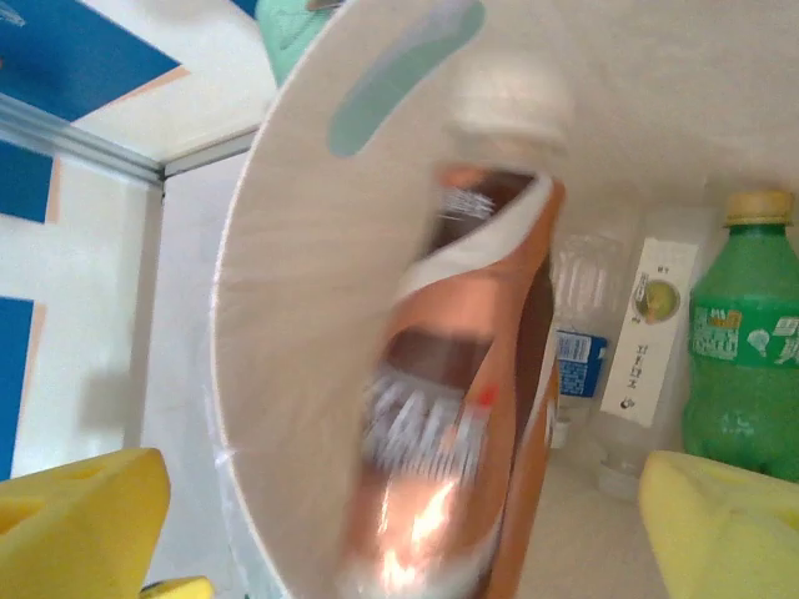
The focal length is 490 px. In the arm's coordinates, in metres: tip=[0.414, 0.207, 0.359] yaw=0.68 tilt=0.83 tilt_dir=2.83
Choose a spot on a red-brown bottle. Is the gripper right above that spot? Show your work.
Red-brown bottle: pixel (462, 412)
Spot straight below the gripper: (498, 451)
Gap right in the image: about -0.008 m
Gap up in the image: about 0.011 m
Image right, in the arm's axes = (cos(yaw), sin(yaw)) = (cos(0.68), sin(0.68)) = (0.778, 0.629)
Image up, in the arm's axes = (-sin(yaw), cos(yaw)) = (-0.629, 0.778)
Move = gap right * image right + gap up * image up = -0.008 * (0.778, 0.629) + 0.011 * (-0.629, 0.778) = (-0.013, 0.004) m
Goal = tip + move = (0.414, 0.207) + (-0.013, 0.004) = (0.401, 0.211) m
Distance to move = sqrt((-0.013)^2 + 0.004^2) = 0.014 m
Lined up (within 0.02 m)? 0.014 < 0.02, so yes
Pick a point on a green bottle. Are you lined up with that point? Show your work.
Green bottle: pixel (737, 337)
Spot straight below the gripper: (498, 451)
Gap right in the image: about 0.070 m
Gap up in the image: about 0.048 m
Image right, in the arm's axes = (cos(yaw), sin(yaw)) = (cos(0.68), sin(0.68)) = (0.778, 0.629)
Image up, in the arm's axes = (-sin(yaw), cos(yaw)) = (-0.629, 0.778)
Move = gap right * image right + gap up * image up = 0.070 * (0.778, 0.629) + 0.048 * (-0.629, 0.778) = (0.024, 0.081) m
Goal = tip + move = (0.414, 0.207) + (0.024, 0.081) = (0.438, 0.288) m
Distance to move = sqrt(0.024^2 + 0.081^2) = 0.084 m
Lined up (within 0.02 m)? 0.084 >= 0.02, so no
